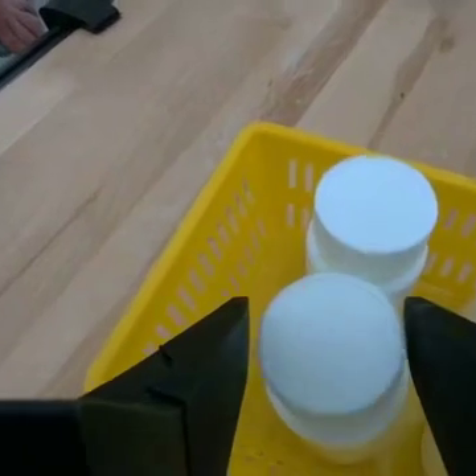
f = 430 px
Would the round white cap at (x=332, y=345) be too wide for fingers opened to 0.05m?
No
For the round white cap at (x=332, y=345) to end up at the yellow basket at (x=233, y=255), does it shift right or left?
left
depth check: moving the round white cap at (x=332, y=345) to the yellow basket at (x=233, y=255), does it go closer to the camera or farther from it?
farther
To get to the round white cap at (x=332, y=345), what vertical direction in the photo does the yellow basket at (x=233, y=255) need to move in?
down
